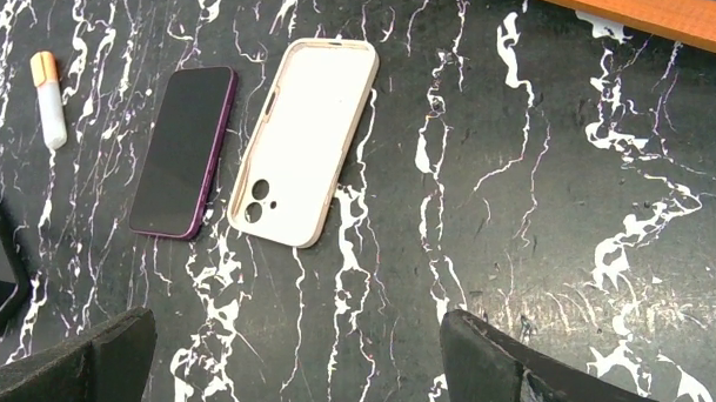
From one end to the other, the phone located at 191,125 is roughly 6 inches.
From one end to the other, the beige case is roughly 6 inches.
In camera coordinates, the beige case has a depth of 14 inches.
